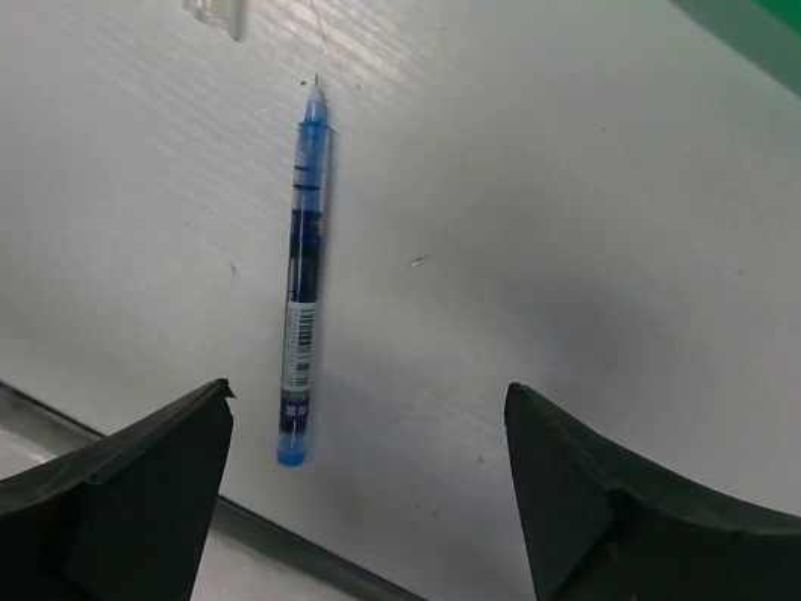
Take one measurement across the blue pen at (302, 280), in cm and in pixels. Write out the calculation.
Actual size ≈ 12.2 cm
Edges: (289, 465), (317, 82)
Apparent size = √((317 − 289)² + (465 − 82)²) = 384 px
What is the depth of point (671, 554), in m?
0.063
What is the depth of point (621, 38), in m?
0.166
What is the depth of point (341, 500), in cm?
21.2
